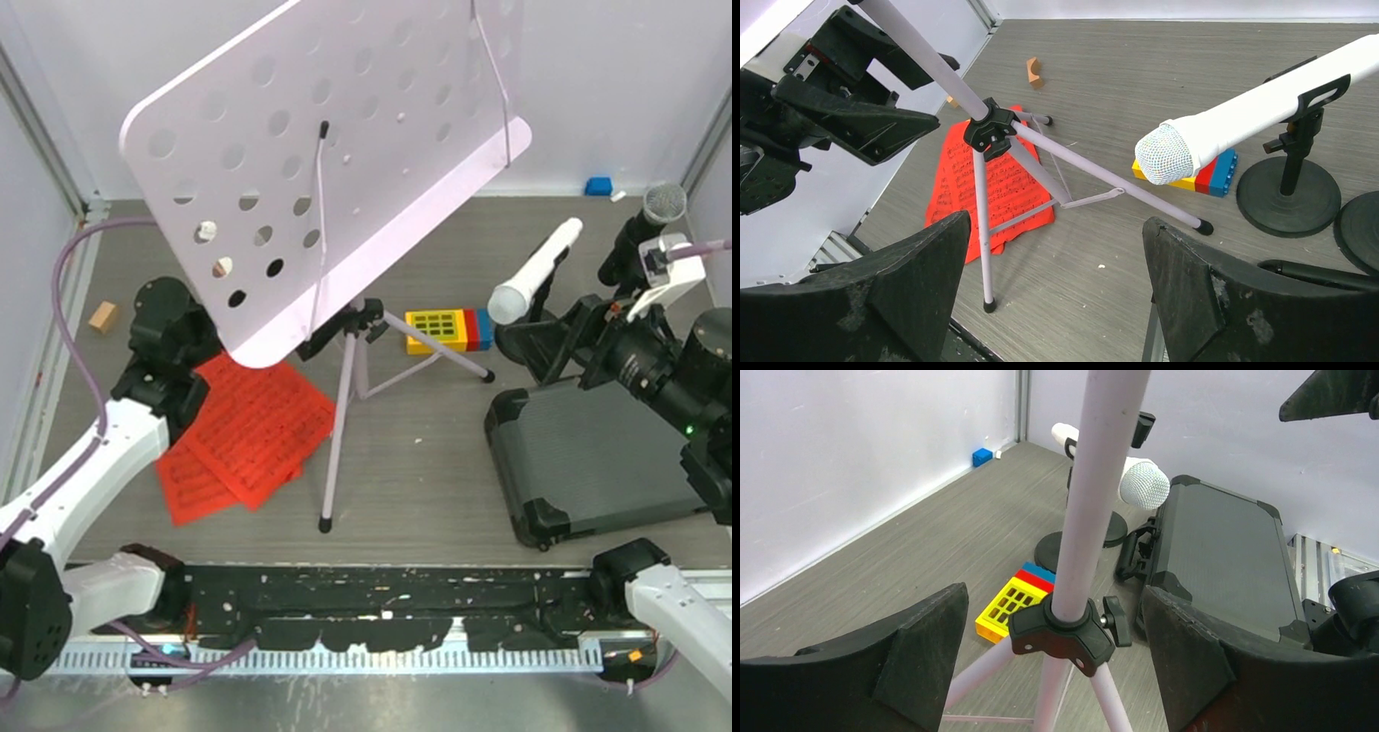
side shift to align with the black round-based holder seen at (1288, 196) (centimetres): right by 29.7
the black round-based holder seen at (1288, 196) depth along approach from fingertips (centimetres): 17.1
